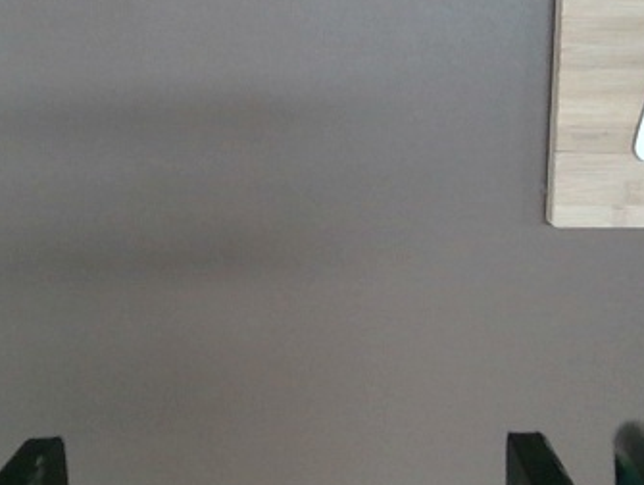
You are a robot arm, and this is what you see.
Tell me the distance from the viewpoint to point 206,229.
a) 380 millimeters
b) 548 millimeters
b)
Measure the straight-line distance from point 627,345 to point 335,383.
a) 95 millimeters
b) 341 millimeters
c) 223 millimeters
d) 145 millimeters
c)
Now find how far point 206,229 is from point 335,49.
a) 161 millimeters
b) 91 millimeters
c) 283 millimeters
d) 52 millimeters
a)
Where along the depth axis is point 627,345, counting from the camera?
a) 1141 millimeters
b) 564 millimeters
b)
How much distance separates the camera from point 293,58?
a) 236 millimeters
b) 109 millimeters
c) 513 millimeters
c)
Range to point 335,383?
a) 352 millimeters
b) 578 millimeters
b)
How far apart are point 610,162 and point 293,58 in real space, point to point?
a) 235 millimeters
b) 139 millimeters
a)
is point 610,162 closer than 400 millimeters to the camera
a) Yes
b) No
b)
